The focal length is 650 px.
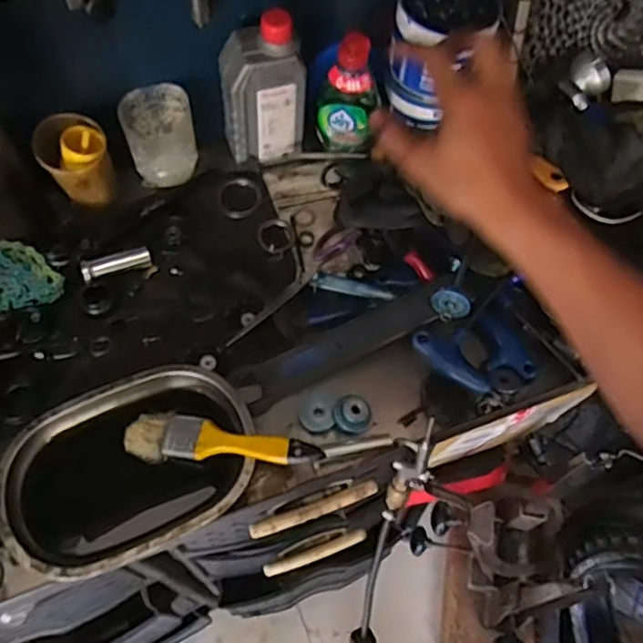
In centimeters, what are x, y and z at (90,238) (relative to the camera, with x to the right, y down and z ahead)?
(-23.9, -8.6, 67.3)

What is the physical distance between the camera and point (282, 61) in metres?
0.633

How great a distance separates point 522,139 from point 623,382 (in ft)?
0.588

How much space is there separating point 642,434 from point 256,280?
39.2cm

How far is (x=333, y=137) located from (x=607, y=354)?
41.9cm

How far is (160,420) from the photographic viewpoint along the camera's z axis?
1.933 feet

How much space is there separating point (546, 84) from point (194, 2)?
15.17 inches

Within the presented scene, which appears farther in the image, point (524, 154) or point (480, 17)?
point (480, 17)

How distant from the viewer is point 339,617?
130.2cm

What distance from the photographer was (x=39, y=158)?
2.100 feet

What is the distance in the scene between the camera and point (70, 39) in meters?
0.645

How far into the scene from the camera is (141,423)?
588 millimetres

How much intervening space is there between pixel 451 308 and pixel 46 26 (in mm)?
473

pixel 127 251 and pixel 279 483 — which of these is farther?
pixel 127 251

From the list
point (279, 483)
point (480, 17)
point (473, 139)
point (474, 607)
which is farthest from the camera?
point (474, 607)

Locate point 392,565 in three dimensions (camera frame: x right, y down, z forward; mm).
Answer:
(142, 489, 1307)

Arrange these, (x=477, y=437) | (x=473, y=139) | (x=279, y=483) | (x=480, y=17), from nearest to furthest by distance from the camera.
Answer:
(x=473, y=139)
(x=279, y=483)
(x=480, y=17)
(x=477, y=437)

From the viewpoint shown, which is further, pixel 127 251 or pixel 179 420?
pixel 127 251

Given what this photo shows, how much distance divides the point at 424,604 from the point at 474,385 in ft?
2.785

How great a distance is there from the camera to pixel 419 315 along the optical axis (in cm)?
66.8

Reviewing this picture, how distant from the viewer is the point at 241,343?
25.15 inches

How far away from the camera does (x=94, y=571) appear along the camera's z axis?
524 mm

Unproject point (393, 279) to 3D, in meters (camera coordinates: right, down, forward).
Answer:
(0.076, -0.044, 0.680)
